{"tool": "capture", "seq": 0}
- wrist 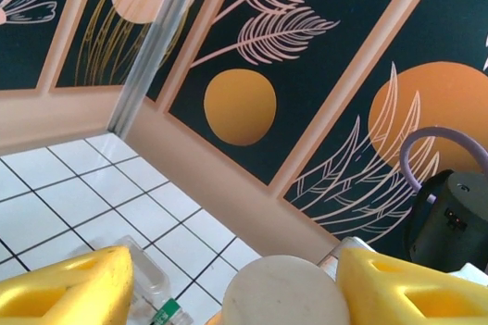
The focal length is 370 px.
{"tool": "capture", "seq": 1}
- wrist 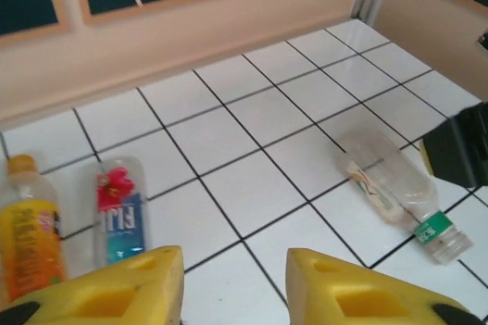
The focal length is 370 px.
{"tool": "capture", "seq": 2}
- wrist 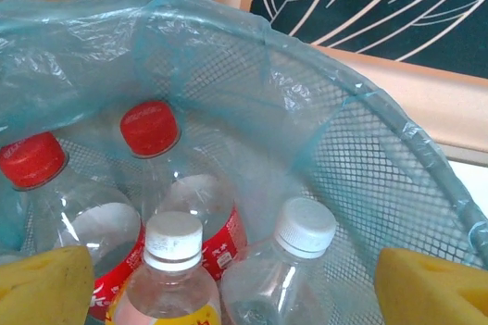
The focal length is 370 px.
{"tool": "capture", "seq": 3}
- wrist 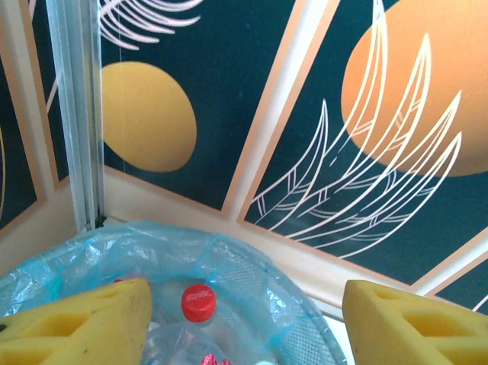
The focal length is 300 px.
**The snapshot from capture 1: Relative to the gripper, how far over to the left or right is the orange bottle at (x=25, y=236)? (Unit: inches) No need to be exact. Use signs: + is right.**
-8

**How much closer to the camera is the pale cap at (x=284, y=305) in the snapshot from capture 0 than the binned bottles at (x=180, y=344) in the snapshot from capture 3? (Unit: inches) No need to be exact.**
5

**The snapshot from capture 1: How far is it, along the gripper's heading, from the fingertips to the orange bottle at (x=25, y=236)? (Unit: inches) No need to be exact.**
7

